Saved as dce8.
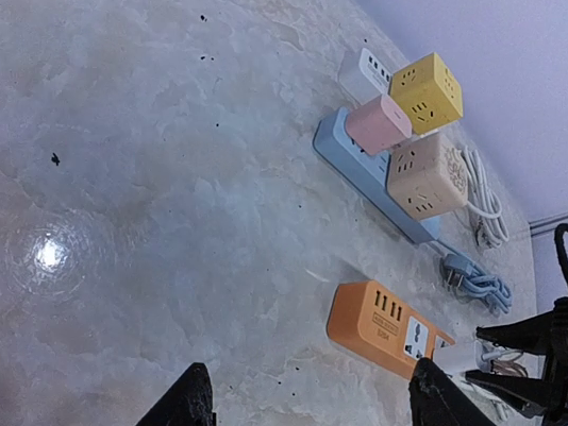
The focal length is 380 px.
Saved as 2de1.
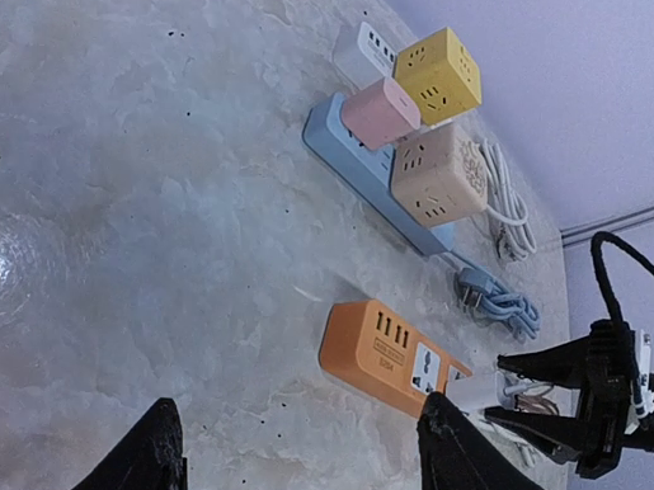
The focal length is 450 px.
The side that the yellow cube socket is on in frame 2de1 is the right.
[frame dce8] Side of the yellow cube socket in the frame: right.
